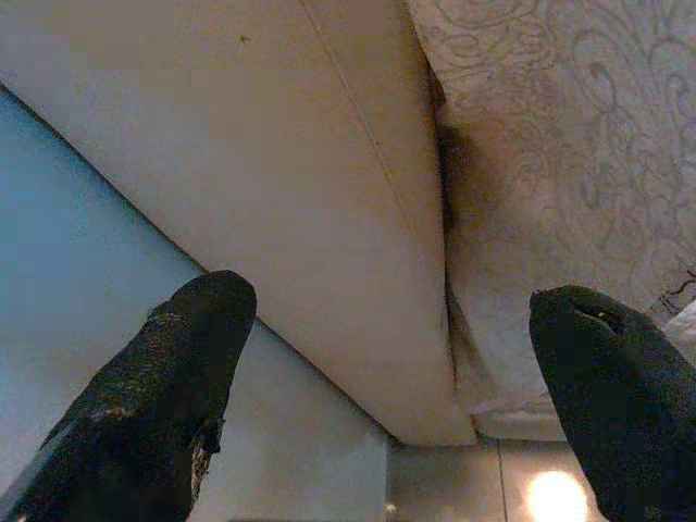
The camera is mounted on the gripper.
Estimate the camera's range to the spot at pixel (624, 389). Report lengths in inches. 2.7in
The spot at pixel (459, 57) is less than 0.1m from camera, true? no
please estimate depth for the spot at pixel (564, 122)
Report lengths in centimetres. 18.8cm
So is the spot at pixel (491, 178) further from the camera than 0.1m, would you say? yes
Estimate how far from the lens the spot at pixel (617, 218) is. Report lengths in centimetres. 19.3cm
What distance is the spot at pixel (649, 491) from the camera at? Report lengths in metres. 0.064m
